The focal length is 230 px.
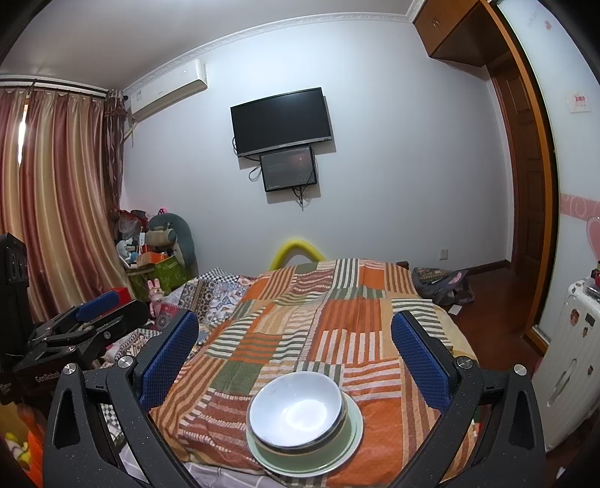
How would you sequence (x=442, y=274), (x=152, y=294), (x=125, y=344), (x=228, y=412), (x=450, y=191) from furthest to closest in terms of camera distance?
(x=450, y=191)
(x=442, y=274)
(x=152, y=294)
(x=125, y=344)
(x=228, y=412)

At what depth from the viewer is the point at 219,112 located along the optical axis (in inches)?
64.73

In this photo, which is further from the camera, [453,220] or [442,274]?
[453,220]

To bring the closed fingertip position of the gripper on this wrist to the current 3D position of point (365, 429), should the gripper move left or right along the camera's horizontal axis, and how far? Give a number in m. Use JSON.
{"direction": "right", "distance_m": 0.118}

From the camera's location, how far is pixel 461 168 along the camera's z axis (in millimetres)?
1493

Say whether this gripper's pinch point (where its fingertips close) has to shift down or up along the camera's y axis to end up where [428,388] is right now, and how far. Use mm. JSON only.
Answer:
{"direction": "down", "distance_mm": 25}

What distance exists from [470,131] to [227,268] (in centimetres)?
250.8

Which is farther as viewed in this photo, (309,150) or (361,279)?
(309,150)

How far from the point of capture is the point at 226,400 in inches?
16.01

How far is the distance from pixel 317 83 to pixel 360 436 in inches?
79.57

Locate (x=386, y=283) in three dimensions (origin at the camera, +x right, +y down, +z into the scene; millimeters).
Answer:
(361, 134, 852)

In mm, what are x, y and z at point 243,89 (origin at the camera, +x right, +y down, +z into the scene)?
(-420, -1335, 1566)

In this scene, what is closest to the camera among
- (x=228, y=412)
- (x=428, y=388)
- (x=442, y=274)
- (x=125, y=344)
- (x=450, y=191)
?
(x=428, y=388)

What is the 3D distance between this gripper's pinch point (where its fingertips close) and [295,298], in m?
0.74

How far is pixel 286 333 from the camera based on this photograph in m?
0.60

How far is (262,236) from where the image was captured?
6.133 feet

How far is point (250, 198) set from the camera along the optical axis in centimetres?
180.2

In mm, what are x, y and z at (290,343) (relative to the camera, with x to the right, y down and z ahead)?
(-8, 235, 550)

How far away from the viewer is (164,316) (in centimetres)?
105.9

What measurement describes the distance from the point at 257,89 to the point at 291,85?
28.2 centimetres

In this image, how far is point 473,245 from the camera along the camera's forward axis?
165.1cm

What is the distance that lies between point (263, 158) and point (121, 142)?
164.5 centimetres

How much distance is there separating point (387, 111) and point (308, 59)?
777 millimetres

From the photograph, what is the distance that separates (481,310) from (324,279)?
132.7 cm

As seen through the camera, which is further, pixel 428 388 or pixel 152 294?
pixel 152 294

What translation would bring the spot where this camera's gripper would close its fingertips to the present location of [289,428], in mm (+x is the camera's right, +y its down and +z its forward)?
(-8, 241, 152)

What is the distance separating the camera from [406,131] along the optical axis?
1.50 m
